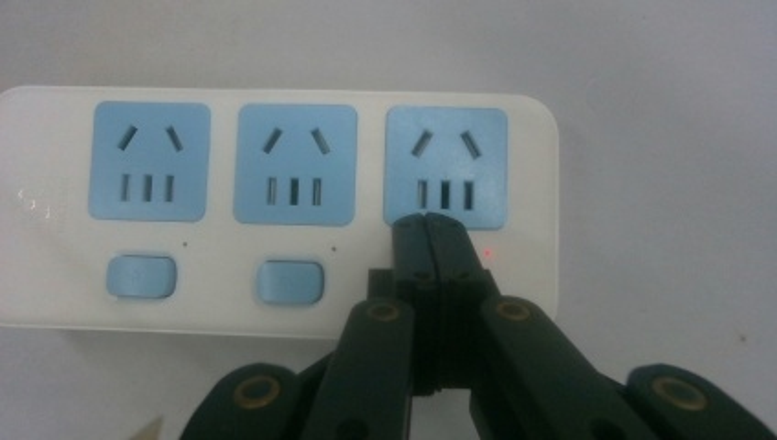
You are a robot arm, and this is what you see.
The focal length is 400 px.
Query: Does the blue switch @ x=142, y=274 measure less than 2.2 centimetres in width? Reply YES or NO.
Result: YES
Query: Tell me whether the power strip needs to go down or up in the image to reach the blue switch.
Result: down
